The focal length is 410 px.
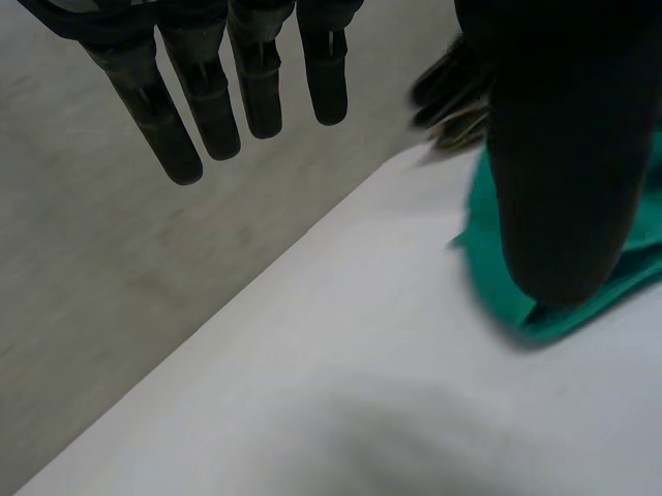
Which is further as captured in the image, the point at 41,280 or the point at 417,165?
the point at 417,165

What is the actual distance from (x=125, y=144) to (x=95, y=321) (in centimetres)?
27.0

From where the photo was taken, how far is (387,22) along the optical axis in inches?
41.02

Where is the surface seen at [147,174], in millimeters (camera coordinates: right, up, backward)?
(-289, 121, -633)

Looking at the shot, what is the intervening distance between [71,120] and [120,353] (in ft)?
1.125

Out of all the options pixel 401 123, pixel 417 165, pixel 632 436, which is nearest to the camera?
pixel 632 436

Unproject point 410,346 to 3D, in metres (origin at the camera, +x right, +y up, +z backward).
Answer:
(0.056, -0.068, -0.289)

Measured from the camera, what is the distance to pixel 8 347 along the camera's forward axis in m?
0.503

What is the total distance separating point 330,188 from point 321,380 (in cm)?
59.0

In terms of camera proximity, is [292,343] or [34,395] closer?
[292,343]

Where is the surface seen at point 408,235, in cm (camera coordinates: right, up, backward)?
(8.7, 1.9, -46.7)

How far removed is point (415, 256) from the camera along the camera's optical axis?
40.7 centimetres

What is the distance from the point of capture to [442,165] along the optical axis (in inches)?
24.90

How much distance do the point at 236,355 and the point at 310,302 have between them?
103mm

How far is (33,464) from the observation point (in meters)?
0.504

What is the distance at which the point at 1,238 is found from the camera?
0.512 metres

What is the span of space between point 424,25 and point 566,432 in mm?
1216

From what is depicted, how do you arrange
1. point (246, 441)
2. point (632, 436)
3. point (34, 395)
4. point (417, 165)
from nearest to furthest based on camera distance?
point (632, 436), point (246, 441), point (34, 395), point (417, 165)

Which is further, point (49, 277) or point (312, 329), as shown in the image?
point (49, 277)

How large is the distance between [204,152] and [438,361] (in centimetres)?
57.1

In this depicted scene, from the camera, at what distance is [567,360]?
0.213 meters

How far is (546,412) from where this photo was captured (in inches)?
7.60

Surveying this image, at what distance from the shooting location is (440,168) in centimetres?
62.9
